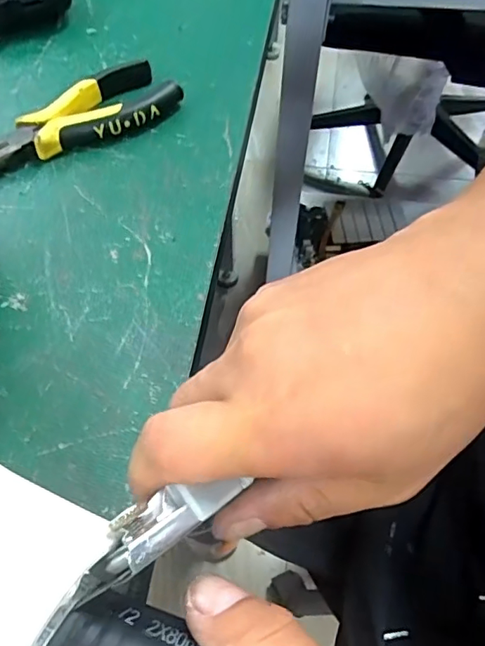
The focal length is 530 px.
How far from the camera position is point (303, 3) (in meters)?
0.584

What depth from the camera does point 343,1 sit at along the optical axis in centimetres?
57.2

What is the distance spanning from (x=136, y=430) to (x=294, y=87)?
1.843 feet

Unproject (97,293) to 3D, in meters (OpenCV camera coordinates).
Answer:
(-0.073, -0.014, 0.266)

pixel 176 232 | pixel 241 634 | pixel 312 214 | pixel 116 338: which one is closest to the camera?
pixel 241 634

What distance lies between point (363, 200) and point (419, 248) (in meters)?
0.986

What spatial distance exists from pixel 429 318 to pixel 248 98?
25.6 cm

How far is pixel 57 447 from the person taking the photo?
21.8cm

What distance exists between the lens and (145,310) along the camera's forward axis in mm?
259

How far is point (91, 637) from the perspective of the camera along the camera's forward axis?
0.137 meters

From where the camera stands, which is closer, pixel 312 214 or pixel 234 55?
pixel 234 55

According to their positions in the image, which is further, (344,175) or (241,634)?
(344,175)

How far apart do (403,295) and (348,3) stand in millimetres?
526

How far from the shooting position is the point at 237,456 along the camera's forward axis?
0.139 m

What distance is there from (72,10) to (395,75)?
95.0 cm

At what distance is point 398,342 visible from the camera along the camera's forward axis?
14.5 cm

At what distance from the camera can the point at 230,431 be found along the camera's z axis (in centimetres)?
13.9

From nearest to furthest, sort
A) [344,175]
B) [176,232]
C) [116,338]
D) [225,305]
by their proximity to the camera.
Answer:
[116,338]
[176,232]
[225,305]
[344,175]

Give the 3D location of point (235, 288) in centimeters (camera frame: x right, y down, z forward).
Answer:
(-2.0, -8.1, 130.2)

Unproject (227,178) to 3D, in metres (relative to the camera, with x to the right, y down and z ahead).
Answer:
(-0.009, -0.083, 0.316)

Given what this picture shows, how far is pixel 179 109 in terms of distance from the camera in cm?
35.3

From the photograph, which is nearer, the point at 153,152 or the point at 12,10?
the point at 153,152
